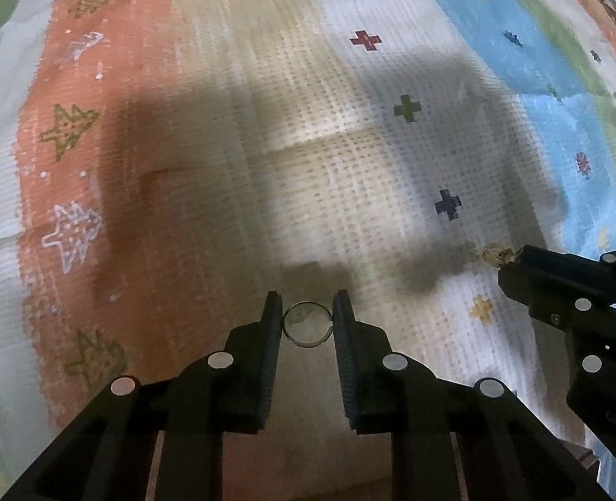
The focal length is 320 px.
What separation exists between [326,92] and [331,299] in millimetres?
106

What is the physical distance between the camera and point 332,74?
0.157 metres

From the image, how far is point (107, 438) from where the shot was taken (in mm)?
47

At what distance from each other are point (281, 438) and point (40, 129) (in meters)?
0.220

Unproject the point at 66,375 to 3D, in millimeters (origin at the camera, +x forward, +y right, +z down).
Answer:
(116, -119, 65)

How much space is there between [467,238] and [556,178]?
8.9 centimetres

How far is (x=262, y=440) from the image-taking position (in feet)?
0.414

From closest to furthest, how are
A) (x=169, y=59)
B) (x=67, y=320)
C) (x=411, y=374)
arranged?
1. (x=411, y=374)
2. (x=67, y=320)
3. (x=169, y=59)

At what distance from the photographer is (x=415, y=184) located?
15.1 cm

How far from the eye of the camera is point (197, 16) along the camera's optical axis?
159mm

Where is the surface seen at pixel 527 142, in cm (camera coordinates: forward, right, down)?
(15.7, 13.8, -6.5)

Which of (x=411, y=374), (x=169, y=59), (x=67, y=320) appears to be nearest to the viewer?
(x=411, y=374)

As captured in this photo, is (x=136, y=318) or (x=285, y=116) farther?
(x=285, y=116)

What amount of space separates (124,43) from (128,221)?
126 mm

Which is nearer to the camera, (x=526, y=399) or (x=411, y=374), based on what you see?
(x=411, y=374)

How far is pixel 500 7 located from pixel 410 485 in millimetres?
338

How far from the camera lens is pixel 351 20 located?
0.167 metres

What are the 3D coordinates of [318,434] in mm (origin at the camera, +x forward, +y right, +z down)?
(130, 5, 85)

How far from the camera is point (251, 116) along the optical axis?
151 mm

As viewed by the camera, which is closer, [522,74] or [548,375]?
[548,375]

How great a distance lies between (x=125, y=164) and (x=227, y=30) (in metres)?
0.103

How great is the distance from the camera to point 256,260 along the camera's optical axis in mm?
140

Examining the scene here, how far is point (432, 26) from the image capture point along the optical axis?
0.563 ft
